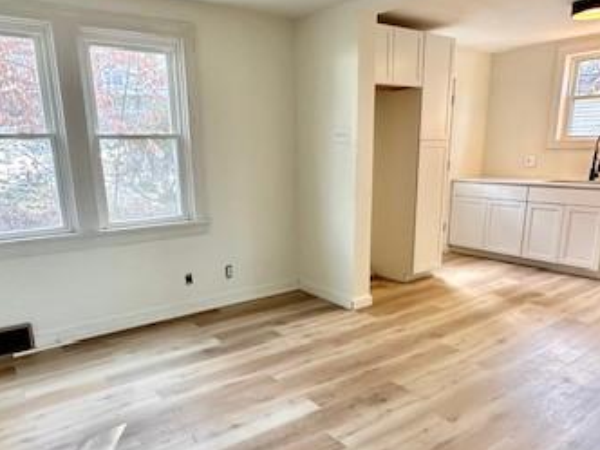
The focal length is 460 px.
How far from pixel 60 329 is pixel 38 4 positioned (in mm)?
2187

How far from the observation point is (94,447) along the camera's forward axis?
2.12 meters

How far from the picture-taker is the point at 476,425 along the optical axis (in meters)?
2.29

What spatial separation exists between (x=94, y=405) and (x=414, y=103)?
149 inches

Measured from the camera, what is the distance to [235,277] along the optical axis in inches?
165

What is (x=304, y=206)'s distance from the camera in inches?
174

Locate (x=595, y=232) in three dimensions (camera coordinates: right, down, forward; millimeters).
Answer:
(2954, 109, 4767)

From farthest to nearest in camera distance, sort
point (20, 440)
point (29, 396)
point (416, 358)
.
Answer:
point (416, 358) → point (29, 396) → point (20, 440)

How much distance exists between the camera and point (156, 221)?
3.70 metres

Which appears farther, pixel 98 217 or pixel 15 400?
pixel 98 217

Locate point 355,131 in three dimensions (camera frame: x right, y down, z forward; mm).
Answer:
(435, -729, 3853)

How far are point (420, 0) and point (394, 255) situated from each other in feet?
7.78

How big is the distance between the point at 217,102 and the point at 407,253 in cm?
241

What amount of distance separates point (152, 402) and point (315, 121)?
8.89ft

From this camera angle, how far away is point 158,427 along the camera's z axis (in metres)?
2.28

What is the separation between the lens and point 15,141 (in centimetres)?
305

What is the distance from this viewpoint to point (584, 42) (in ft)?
17.5

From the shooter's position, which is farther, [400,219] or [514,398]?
[400,219]

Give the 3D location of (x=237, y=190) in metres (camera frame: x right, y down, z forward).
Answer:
(-0.56, -0.27, 4.08)

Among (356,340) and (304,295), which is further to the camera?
(304,295)

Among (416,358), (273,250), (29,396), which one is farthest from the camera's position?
(273,250)

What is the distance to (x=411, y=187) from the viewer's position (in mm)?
4740

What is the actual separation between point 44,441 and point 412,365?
2.15 meters
